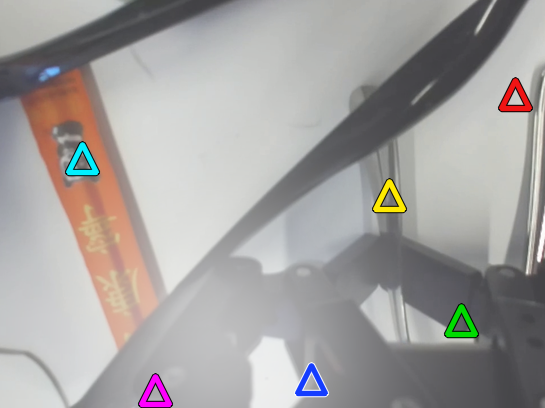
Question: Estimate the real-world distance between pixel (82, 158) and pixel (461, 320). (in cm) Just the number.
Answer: 14.8

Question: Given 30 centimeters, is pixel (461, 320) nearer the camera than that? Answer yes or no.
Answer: Yes

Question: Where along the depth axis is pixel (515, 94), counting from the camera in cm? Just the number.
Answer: 14.5

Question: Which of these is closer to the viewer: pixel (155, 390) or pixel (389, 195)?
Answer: pixel (155, 390)

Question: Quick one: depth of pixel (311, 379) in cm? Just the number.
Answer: 10.3

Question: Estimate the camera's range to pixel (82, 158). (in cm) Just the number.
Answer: 16.3

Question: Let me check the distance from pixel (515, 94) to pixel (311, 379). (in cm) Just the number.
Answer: 12.2

